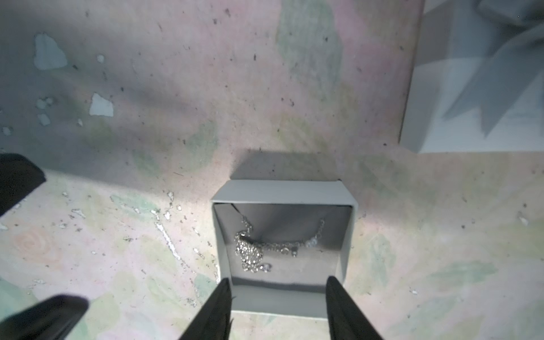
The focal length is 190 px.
Relative to the gripper, the grey bow at [495, 84] is on the right.
The grey bow at [495, 84] has a depth from the camera of 8.2 cm.
